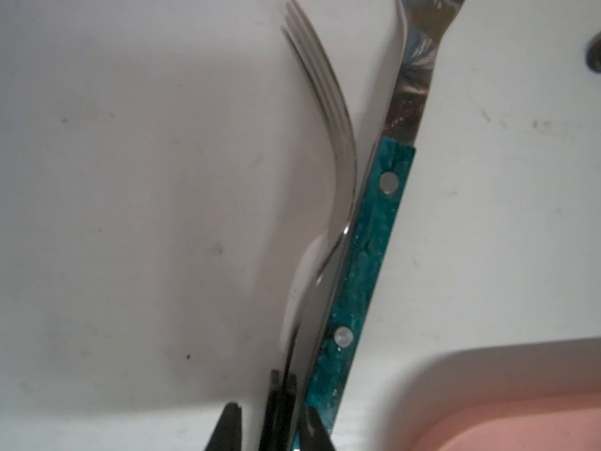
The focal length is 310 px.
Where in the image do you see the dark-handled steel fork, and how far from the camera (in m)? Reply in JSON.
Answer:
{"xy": [320, 87], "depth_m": 0.101}

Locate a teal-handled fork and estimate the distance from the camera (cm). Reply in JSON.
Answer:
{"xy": [364, 258], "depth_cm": 9.7}

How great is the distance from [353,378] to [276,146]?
76 millimetres

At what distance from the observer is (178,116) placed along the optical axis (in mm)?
95

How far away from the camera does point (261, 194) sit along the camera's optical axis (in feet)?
0.326

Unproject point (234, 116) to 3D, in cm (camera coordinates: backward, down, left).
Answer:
(-9.7, -3.2, 2.1)

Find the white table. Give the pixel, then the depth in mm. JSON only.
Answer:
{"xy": [24, 209], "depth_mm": 88}

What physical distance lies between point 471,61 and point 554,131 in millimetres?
36

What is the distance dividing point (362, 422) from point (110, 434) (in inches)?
3.30

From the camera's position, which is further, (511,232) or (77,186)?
(511,232)

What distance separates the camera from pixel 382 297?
0.107m

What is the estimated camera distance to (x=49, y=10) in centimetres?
8.8

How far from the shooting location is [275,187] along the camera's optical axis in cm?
10.0

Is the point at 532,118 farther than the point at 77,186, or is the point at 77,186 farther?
the point at 532,118

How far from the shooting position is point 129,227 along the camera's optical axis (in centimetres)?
9.3

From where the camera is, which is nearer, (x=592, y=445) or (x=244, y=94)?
(x=244, y=94)

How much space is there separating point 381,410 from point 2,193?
0.451 ft

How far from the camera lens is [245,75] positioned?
98 mm

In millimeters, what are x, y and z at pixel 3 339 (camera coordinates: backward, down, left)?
(-88, 33, 92)

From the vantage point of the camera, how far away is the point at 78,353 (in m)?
0.092
